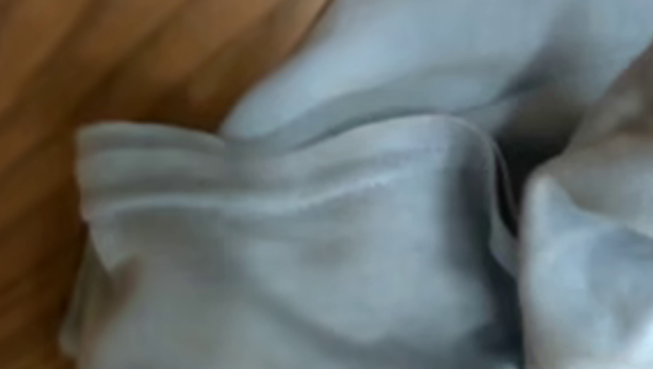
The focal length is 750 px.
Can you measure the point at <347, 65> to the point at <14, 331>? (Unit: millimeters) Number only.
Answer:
115
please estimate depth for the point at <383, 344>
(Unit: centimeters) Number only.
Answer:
20.2
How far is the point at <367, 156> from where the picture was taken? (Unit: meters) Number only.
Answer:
0.194
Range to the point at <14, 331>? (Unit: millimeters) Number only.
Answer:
220
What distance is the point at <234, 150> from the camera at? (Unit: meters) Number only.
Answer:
0.202
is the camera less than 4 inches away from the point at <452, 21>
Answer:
No.
